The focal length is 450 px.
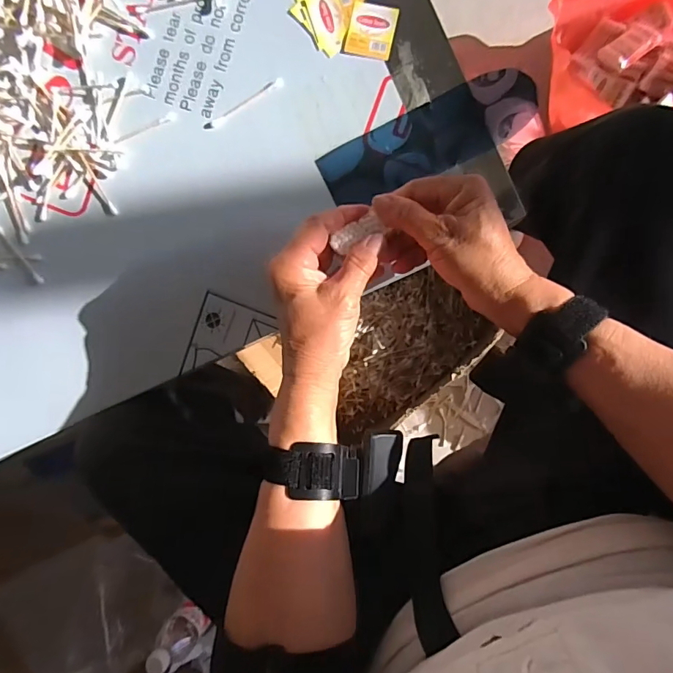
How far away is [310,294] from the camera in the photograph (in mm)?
299

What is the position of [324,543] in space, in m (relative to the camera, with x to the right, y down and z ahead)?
(-0.006, 0.127, 0.279)

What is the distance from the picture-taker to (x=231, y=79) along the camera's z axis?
16.27 inches

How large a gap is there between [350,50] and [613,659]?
44.4 centimetres

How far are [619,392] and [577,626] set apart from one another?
13.2 centimetres

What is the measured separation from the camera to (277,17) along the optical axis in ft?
1.318

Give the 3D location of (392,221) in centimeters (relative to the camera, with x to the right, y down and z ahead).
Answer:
(4.1, -8.0, 31.1)

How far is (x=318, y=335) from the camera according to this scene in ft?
0.984

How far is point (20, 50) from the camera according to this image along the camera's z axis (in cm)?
43.8

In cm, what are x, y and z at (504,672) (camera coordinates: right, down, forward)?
(6.3, 12.5, 16.4)

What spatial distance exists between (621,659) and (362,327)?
650 mm

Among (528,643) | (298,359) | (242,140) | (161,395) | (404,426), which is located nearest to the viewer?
(528,643)

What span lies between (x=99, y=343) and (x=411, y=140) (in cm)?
34.7

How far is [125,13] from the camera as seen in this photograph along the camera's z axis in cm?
42.2

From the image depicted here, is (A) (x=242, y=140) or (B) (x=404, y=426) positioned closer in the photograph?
(A) (x=242, y=140)

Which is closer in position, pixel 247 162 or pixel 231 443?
pixel 247 162

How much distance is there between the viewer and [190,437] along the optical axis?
0.444 m

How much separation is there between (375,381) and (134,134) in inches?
19.89

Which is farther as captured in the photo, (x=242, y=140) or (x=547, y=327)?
(x=242, y=140)

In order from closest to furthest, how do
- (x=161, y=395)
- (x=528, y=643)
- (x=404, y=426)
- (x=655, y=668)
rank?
(x=655, y=668)
(x=528, y=643)
(x=161, y=395)
(x=404, y=426)

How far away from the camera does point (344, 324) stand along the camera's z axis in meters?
0.303

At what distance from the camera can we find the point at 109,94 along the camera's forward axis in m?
0.429

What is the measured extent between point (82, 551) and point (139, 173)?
0.764 metres
